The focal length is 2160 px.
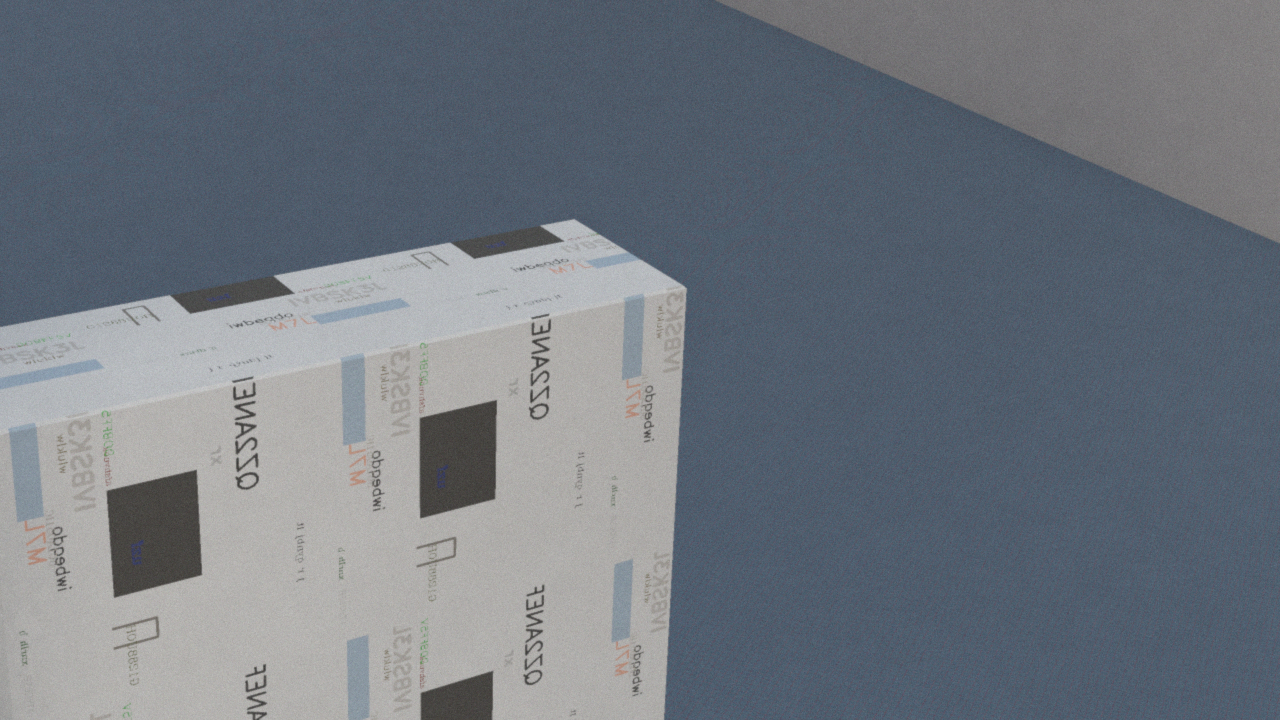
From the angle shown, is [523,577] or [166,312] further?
[523,577]

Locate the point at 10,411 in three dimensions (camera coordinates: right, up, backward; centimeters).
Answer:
(-14.6, -1.2, -50.1)

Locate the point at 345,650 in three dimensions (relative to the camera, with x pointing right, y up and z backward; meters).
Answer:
(-0.078, -0.077, -0.569)

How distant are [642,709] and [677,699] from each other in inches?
68.01

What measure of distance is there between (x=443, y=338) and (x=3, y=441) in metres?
0.114

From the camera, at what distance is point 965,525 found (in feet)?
8.965

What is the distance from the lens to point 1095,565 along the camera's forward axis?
2652 mm

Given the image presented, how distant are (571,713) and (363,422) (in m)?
0.126

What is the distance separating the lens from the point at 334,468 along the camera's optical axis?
54.6 cm

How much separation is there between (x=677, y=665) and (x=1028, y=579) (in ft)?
1.580

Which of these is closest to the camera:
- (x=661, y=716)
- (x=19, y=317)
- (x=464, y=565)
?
(x=464, y=565)

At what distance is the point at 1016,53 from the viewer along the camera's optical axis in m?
4.181

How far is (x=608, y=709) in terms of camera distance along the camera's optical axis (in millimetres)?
630

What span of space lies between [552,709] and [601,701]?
0.017m

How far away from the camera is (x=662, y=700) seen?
64.1 centimetres

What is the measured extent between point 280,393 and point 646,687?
165mm

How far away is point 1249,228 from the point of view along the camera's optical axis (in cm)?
375.7

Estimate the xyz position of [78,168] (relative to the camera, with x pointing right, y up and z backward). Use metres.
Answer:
(-0.991, 0.338, -3.809)

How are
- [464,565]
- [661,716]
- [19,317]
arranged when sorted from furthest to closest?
1. [19,317]
2. [661,716]
3. [464,565]

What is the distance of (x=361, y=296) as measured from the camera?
0.571 meters

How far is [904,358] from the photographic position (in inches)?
125.95

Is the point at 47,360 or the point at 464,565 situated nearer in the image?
the point at 47,360

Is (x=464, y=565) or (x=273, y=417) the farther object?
(x=464, y=565)
